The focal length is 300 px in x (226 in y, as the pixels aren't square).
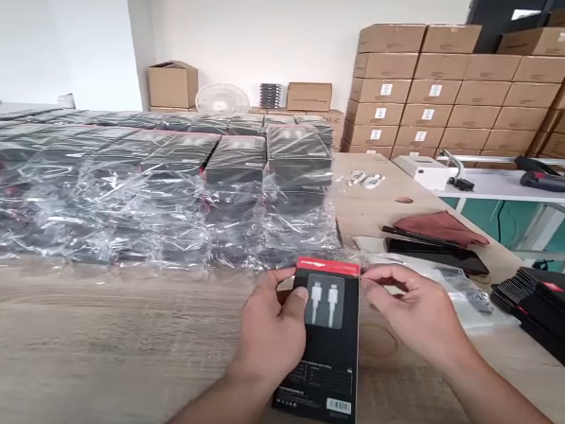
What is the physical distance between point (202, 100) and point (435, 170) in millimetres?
1219

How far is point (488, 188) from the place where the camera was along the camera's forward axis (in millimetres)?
1105

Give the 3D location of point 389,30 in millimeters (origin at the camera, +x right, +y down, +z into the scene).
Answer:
(724, -1597, 1796)

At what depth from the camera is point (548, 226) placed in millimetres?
1509

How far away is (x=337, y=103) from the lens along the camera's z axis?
2455mm

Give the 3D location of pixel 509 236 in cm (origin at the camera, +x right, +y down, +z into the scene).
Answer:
(165.8, 21.5, 245.7)

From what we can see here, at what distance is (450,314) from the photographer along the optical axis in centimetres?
35.5

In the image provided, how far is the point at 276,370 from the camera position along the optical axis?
31.9 cm

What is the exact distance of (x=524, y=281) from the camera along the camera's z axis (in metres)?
0.484

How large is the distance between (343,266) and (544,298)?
0.892 feet

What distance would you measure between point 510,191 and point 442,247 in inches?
27.57

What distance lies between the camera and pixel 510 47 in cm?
207.9

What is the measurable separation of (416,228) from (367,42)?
2.040 metres

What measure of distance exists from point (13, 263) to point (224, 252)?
368 mm

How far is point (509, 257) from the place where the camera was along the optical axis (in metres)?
0.653

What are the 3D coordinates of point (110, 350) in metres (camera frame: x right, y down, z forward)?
(-0.213, 0.219, 0.410)

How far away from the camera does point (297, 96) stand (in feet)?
7.365

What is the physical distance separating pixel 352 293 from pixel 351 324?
0.134 ft
